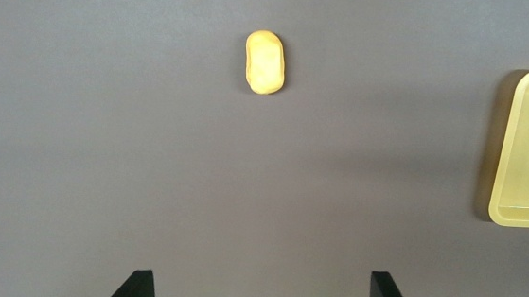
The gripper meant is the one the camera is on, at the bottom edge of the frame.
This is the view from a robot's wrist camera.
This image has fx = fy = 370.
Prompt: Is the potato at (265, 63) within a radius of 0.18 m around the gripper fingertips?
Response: No.

